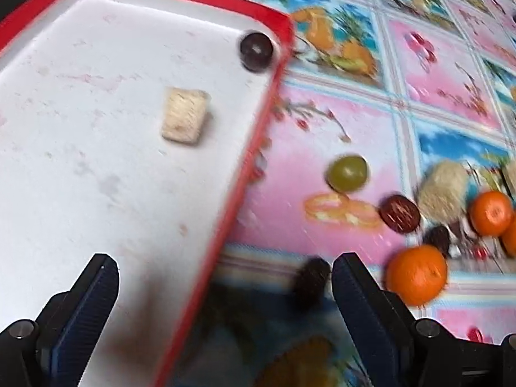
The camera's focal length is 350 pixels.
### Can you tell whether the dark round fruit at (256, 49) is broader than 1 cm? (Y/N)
Y

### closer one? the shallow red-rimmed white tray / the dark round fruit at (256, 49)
the shallow red-rimmed white tray

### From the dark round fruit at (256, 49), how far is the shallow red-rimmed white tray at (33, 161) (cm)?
16.4 cm

